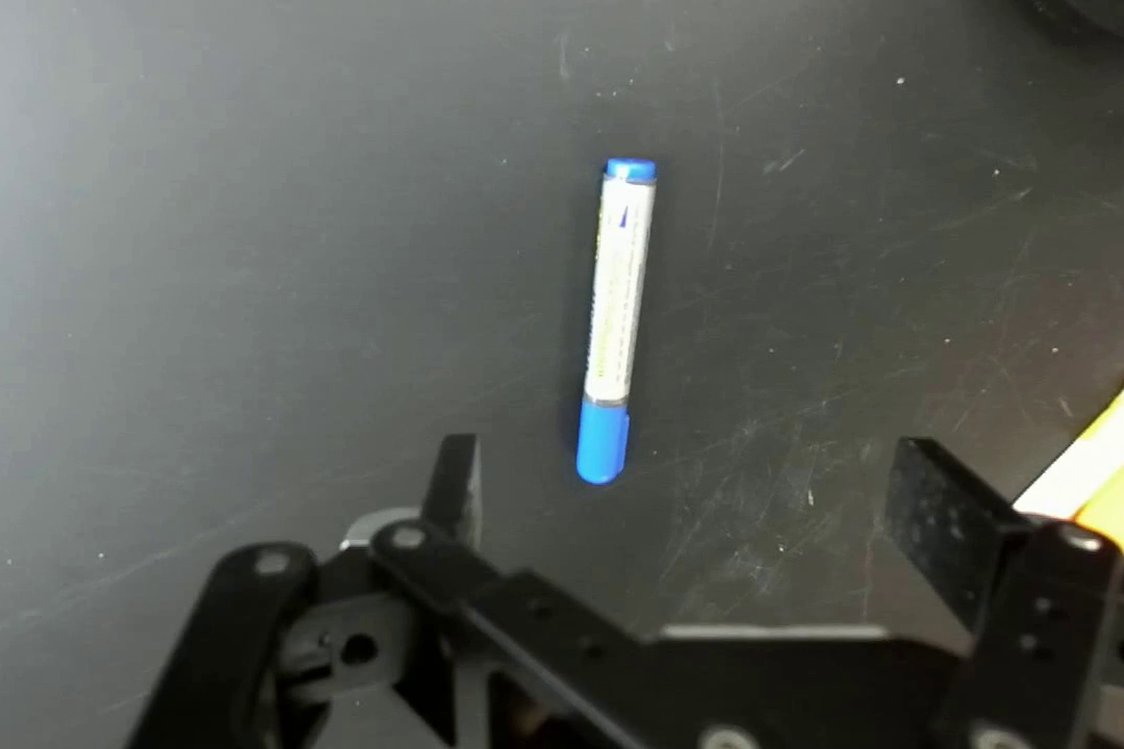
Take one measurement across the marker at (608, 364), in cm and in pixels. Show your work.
Real size ~ 13.4 cm
Opposite edges: (596, 483), (631, 159)
Apparent size = sqrt((631 - 596)**2 + (483 - 159)**2) = 326 px
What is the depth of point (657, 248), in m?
0.301
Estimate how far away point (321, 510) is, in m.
0.321
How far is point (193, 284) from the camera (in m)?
0.273
